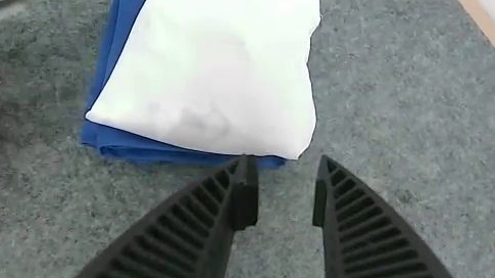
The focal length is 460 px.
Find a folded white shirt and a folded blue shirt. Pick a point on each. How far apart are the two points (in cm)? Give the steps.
Folded white shirt: at (218, 62), depth ≈ 29.7 cm
Folded blue shirt: at (128, 12), depth ≈ 30.9 cm
Difference in the image plane ≈ 7.1 cm
Depth difference = 30.9 − 29.7 = 1.2 cm
Straight-line distance = √(difference in the image plane² + depth difference²) = √(7.1² + 1.2²) = 7.2 cm
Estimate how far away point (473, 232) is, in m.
0.350
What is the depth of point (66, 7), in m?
0.318
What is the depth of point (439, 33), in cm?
40.5
